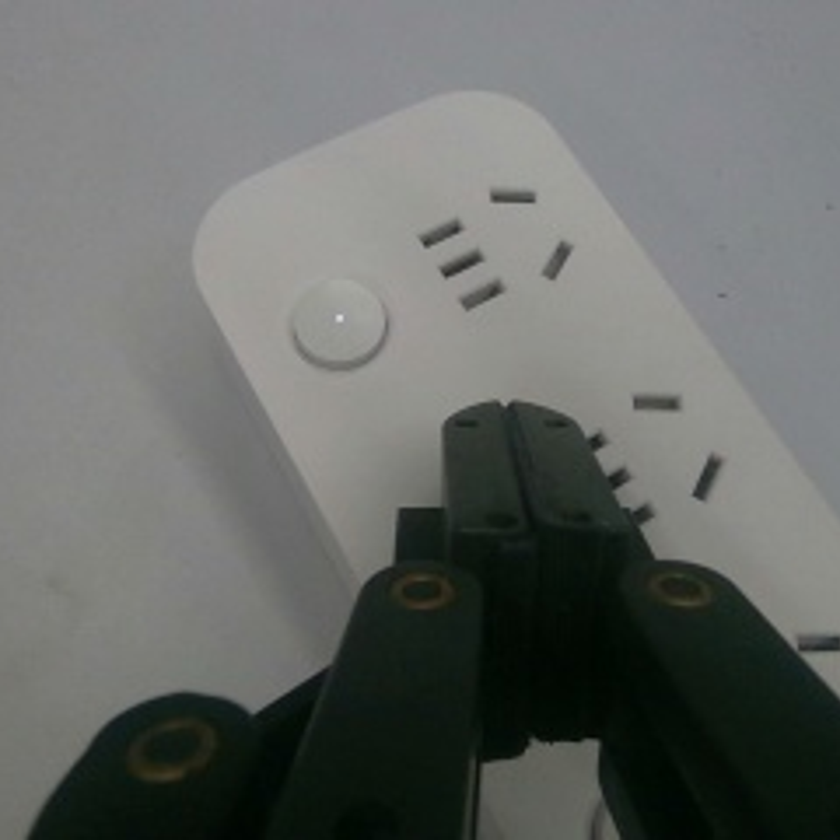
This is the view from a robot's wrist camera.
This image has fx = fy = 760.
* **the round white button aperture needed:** 0.014 metres
